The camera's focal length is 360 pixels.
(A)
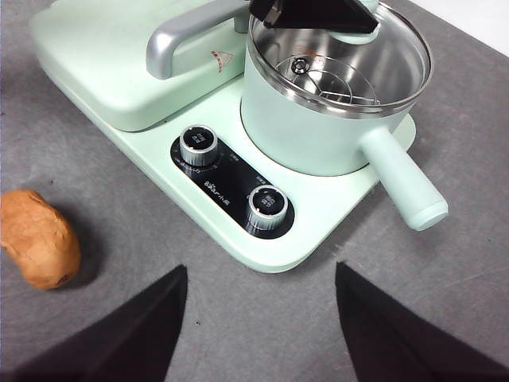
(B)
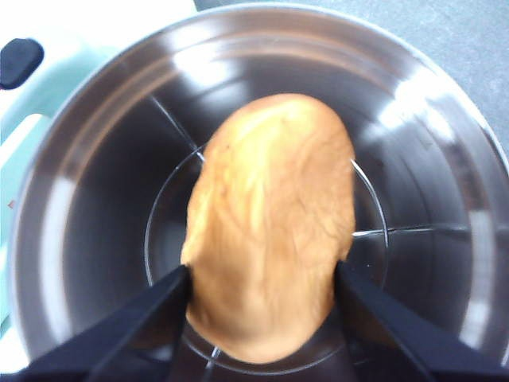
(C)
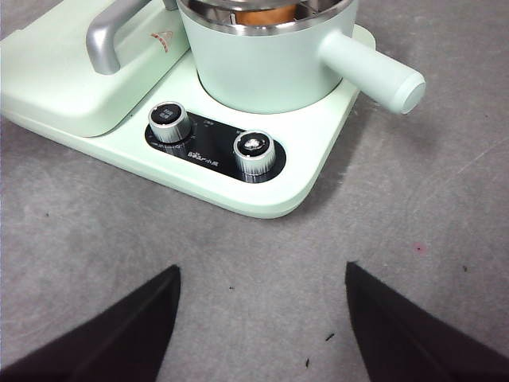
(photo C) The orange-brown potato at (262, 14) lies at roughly 26.4 cm from the camera.
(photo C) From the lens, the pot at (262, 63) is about 28.6 cm away.
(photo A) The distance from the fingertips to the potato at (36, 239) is 23.6 cm.
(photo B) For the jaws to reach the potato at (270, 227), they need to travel 0.2 cm to the right, 2.5 cm up and 1.3 cm back.
